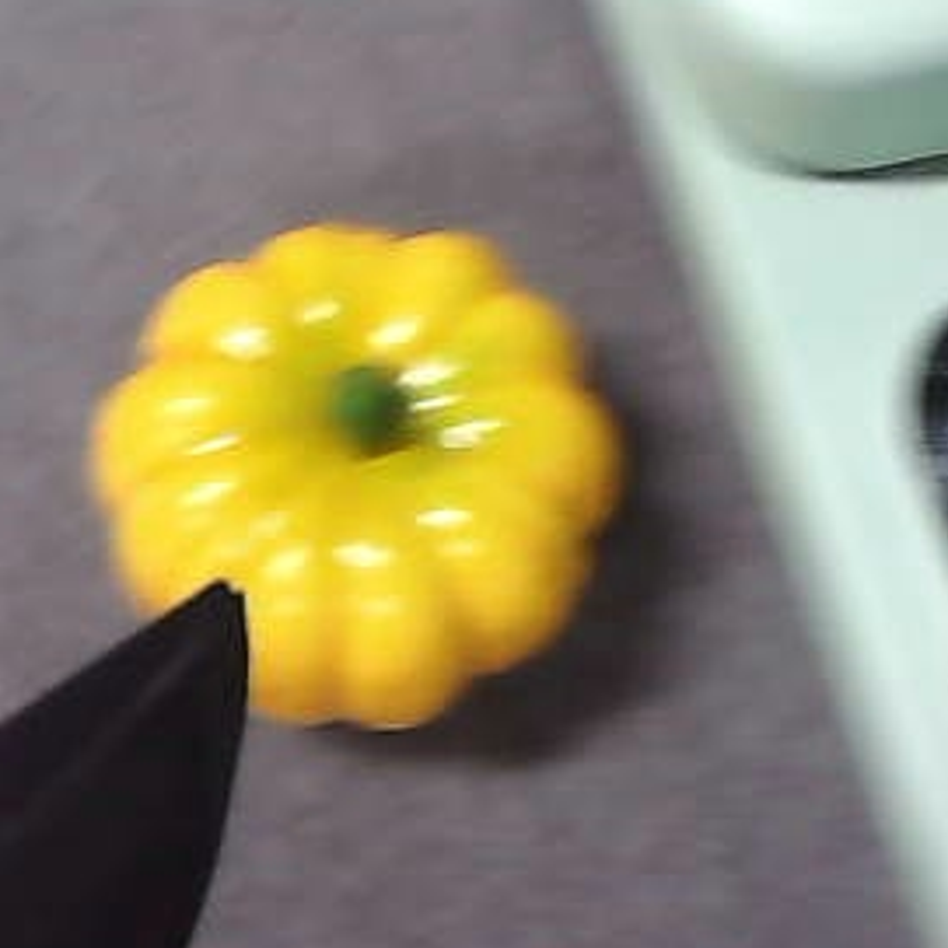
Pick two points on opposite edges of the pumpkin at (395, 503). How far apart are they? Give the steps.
True size ≈ 8.2 cm
Endpoints: (169, 291), (547, 645)
Apparent size = sqrt((547 - 169)^2 + (645 - 291)^2) = 518 px
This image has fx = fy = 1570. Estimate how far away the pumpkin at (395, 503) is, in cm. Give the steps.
Depth = focal length * true size / apparent size = 1570 * 8.2 / 518 = 24.9 cm
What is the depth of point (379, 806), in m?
0.265
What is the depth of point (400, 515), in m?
0.235
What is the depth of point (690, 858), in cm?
26.5
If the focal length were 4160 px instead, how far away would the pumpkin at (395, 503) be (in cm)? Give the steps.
Depth = focal length * true size / apparent size = 4160 * 8.2 / 518 = 65.9 cm
